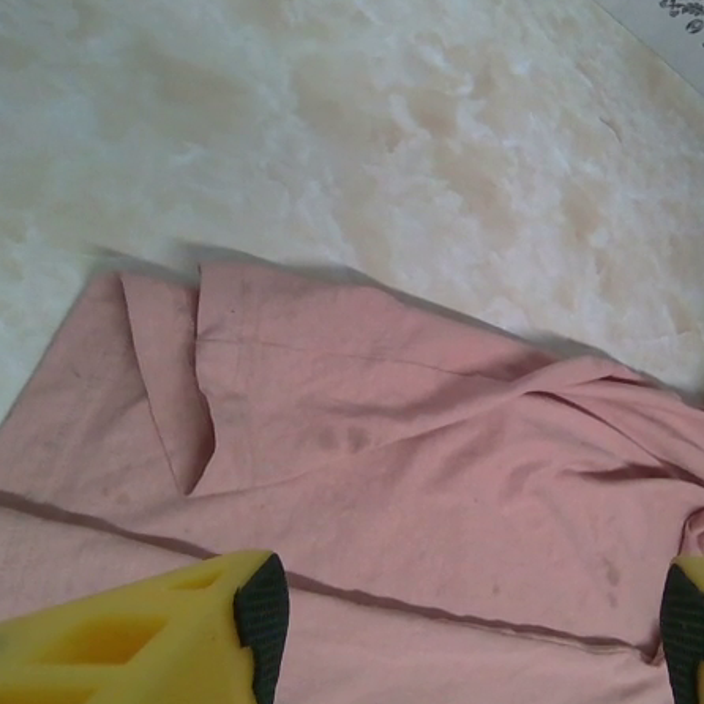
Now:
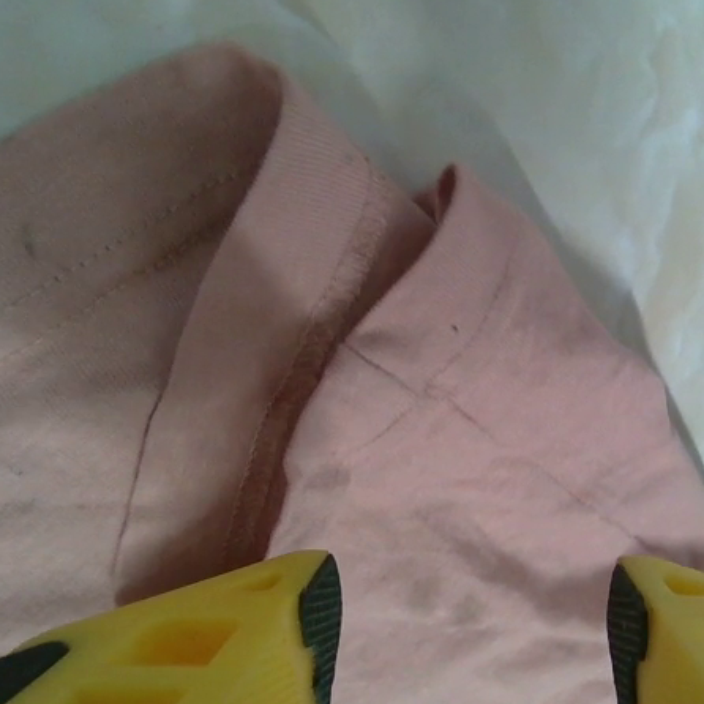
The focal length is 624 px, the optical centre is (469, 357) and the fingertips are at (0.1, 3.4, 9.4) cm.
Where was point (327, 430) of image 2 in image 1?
[213, 376]
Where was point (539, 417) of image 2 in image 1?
[309, 330]
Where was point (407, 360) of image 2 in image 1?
[222, 331]
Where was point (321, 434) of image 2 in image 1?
[212, 378]
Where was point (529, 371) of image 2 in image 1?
[284, 313]
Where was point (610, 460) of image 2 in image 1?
[374, 333]
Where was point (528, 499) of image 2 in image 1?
[343, 371]
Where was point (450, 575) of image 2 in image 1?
[334, 423]
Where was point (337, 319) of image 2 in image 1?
[190, 336]
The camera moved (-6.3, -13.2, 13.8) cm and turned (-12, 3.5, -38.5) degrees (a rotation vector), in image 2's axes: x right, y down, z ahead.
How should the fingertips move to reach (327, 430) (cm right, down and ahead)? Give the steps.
Match in image 1: (213, 376)
Lens distortion: small
With the camera's turn undone = (213, 376) rotated by (12, -3.5, 38.5) degrees = (249, 63)
Parallax in y = 63 - 430 = -367 px
Pixels from centre = 63 - 357 = -294 px
Depth = (focal length × move down - pixels from centre × move ahead) / parallax = (624 × (-13.2) - (-294) × 13.8) / (-367) = (-8236.8 - (-4057.2)) / (-367) = -4179.6 / (-367) = 11.4 cm
Right of the camera = (x - centre x) × depth / focal length = (327 - 469) × 11.4 / 624 = -2.6 cm
Down from the camera = (y - centre y) × depth / focal length = (430 - 357) × 11.4 / 624 = 1.3 cm
Offset = (right, down, depth) - fingertips = (-2.6, 1.3, 11.4) - (0.1, 3.4, 9.4) = (-2.7, -2.1, 2.0) cm
Between the fingers? no
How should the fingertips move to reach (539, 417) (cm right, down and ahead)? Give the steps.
Match in image 1: (309, 330)
Lens distortion: small
With the camera's turn undone = (309, 330) rotated by (12, -3.5, 38.5) degrees = (361, 90)
Parallax in y = 90 - 417 = -327 px
Pixels from centre = 90 - 357 = -267 px
Depth = (focal length × move down - pixels from centre × move ahead) / parallax = (624 × (-13.2) - (-267) × 13.8) / (-327) = (-8236.8 - (-3684.6)) / (-327) = -4552.2 / (-327) = 13.9 cm
Right of the camera = (x - centre x) × depth / focal length = (539 - 469) × 13.9 / 624 = 1.6 cm
Down from the camera = (y - centre y) × depth / focal length = (417 - 357) × 13.9 / 624 = 1.3 cm
Offset = (right, down, depth) - fingertips = (1.6, 1.3, 13.9) - (0.1, 3.4, 9.4) = (1.5, -2.1, 4.5) cm
Between the fingers? no
